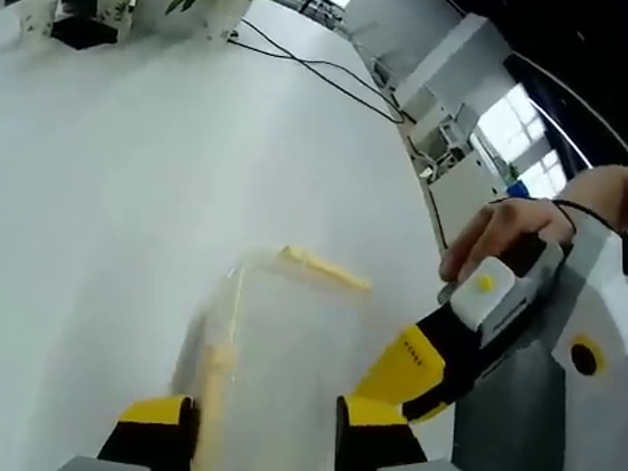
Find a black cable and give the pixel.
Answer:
(322, 63)

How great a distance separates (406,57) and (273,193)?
464.5 centimetres

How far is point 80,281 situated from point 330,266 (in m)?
0.211

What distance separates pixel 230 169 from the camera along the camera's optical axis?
25.9 cm

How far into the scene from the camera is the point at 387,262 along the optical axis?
1.087ft

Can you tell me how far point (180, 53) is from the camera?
33.6 centimetres

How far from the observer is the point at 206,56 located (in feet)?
1.208

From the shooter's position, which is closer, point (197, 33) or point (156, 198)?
point (156, 198)

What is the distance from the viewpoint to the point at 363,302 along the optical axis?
27.2 centimetres

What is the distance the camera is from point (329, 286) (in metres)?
0.255

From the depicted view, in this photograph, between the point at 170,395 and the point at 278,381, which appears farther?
the point at 278,381

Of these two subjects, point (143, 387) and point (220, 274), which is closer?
point (143, 387)

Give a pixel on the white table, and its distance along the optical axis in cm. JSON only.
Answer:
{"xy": [83, 206], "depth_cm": 15.5}

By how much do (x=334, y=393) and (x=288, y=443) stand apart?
0.058 meters

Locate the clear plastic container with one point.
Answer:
(282, 339)

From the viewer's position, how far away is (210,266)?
0.196 metres

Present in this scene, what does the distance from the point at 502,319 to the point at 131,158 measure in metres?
0.277

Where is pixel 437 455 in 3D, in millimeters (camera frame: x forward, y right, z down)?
(229, 159, 242)

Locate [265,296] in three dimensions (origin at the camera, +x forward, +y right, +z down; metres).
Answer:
(0.211, -0.037, 0.046)

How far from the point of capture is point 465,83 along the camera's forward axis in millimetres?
3481
